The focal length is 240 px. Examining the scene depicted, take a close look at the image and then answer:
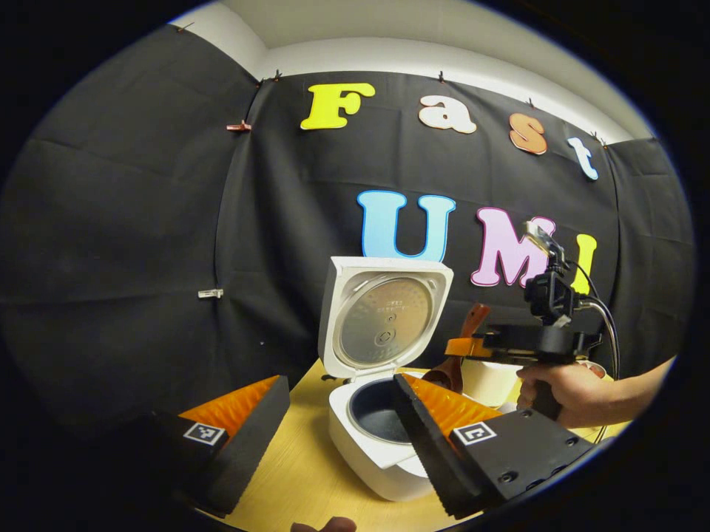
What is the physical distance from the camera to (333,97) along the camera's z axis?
2.415 ft

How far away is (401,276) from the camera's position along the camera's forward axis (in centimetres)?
36.6

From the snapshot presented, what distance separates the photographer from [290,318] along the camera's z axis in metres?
0.816

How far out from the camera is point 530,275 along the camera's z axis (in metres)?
0.707

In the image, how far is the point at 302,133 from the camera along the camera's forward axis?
0.762m

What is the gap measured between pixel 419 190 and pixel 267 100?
0.805m

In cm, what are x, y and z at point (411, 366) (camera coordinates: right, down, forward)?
(21.4, 41.4, 77.9)

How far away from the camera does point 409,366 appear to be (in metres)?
0.779

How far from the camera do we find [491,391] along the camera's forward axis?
429 mm

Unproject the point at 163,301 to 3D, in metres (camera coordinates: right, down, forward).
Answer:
(-0.564, 0.117, 0.527)

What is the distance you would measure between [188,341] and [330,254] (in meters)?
0.604

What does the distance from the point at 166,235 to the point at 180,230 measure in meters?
0.057

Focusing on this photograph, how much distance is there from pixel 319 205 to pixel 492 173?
2.136 ft

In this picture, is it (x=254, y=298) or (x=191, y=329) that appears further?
(x=254, y=298)

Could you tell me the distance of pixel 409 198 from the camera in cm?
74.7

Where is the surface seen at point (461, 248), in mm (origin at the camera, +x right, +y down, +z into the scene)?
(361, -67, 739)

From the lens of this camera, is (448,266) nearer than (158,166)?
No

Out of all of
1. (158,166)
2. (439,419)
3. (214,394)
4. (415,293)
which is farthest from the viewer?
(214,394)

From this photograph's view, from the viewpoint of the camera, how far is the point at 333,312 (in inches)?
12.88

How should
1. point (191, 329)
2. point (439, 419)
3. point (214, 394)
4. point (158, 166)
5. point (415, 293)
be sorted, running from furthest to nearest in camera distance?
point (214, 394) → point (191, 329) → point (158, 166) → point (415, 293) → point (439, 419)

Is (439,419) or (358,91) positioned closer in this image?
(439,419)

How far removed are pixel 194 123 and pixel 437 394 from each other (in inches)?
36.91

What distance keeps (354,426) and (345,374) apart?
0.397ft
